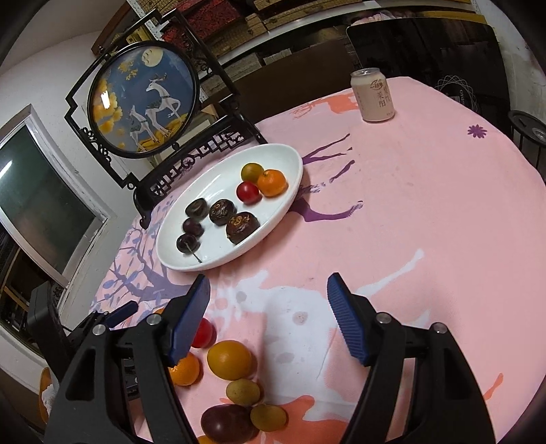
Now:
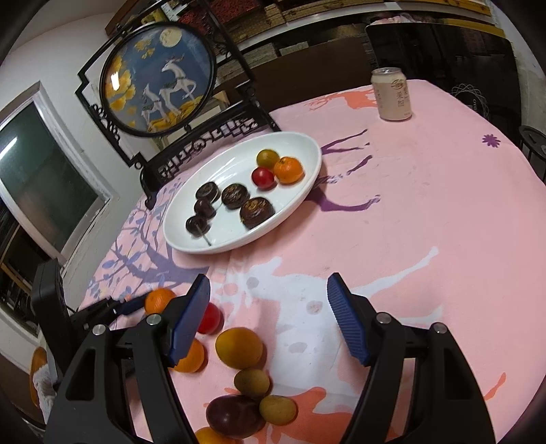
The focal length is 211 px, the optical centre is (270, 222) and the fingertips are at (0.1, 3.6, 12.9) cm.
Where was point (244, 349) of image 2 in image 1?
[234, 360]
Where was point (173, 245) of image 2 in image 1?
[166, 264]
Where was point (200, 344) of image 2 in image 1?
[195, 357]
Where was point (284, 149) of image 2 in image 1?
[267, 162]
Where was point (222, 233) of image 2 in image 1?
[211, 249]
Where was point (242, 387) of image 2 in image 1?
[234, 397]
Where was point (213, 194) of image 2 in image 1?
[202, 210]
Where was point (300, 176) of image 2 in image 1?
[284, 188]
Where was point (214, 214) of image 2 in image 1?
[202, 232]
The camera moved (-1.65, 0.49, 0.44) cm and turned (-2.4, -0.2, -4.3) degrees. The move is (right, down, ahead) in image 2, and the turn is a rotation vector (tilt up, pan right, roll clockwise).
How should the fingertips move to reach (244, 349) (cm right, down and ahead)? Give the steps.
Match in image 1: (234, 360)
Lens distortion: too large to triangulate
Depth ~ 13.2 cm
Right of the camera ~ -1.9 cm
Down from the camera ~ 9.2 cm
Offset = (right, down, depth) - fingertips = (-1.9, 9.2, 13.2) - (0.1, 3.6, 12.9) = (-2.0, 5.6, 0.3) cm
Is that point where the fingertips would close? no
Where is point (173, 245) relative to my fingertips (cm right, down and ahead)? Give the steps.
Match in image 1: (166, 264)
Lens distortion: too large to triangulate
Depth ~ 23.9 cm
Right of the camera ~ -11.8 cm
Down from the camera ~ 2.7 cm
Offset = (right, down, depth) - fingertips = (-11.8, 2.7, 23.9) - (0.1, 3.6, 12.9) = (-11.9, -0.9, 11.0) cm
Is that point where the fingertips would close? no
